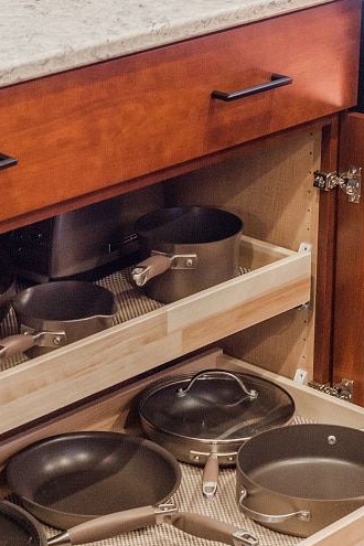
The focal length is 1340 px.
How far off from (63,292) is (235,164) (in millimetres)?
384

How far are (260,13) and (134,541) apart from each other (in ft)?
2.46

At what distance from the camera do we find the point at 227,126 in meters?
1.91

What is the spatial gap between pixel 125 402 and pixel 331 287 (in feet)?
1.25

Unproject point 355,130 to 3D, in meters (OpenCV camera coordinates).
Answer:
(0.27, -0.22, 2.07)

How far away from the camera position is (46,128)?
1661 mm

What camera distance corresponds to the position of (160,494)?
1.96 m

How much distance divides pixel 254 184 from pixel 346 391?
1.22ft

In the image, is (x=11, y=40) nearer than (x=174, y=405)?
Yes

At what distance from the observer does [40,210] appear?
1701 millimetres

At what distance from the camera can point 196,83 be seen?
184 cm

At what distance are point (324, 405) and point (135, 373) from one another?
336 mm

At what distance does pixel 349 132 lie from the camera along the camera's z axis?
81.8 inches

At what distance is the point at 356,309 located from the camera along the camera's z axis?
7.01ft

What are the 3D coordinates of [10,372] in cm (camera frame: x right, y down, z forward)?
(-23, 13, 176)

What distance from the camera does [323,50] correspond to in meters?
2.00

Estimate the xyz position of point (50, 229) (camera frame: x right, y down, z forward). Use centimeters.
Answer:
(-21, -7, 211)

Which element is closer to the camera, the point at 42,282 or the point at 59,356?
the point at 59,356

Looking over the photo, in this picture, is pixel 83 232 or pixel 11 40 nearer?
pixel 11 40

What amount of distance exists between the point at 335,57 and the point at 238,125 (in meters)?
0.22

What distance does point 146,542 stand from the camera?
1.85m
